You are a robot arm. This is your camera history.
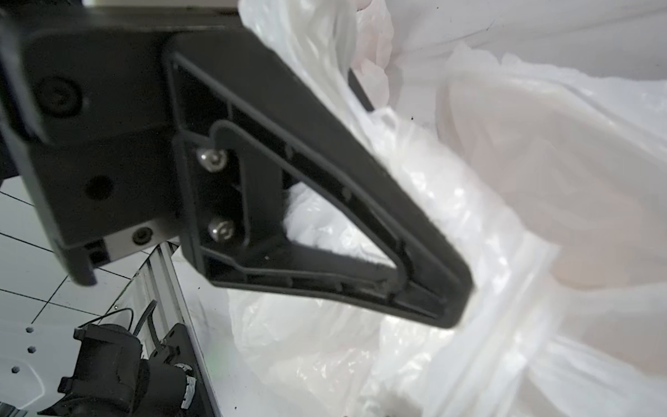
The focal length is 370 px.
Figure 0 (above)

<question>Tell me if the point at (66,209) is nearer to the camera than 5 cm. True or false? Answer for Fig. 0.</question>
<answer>False.</answer>
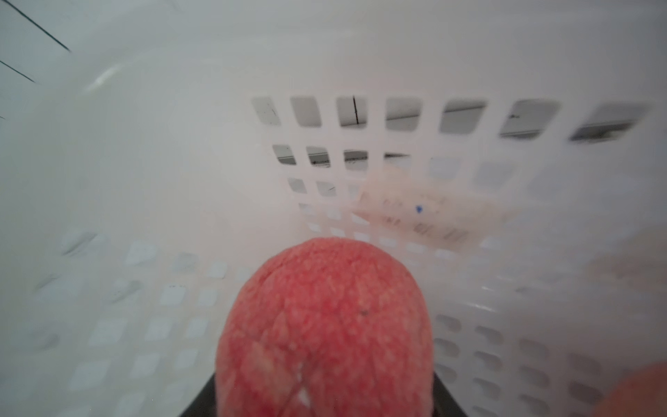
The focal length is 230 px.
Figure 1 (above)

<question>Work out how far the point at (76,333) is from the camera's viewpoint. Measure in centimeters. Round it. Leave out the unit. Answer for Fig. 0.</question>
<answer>38</answer>
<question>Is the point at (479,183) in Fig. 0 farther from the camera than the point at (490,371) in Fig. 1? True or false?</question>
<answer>False.</answer>
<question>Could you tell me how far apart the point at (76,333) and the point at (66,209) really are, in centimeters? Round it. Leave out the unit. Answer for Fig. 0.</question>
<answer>36</answer>
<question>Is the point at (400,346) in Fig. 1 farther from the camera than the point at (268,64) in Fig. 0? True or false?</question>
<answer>False.</answer>
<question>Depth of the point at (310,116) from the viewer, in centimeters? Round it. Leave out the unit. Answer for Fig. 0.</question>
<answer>9</answer>
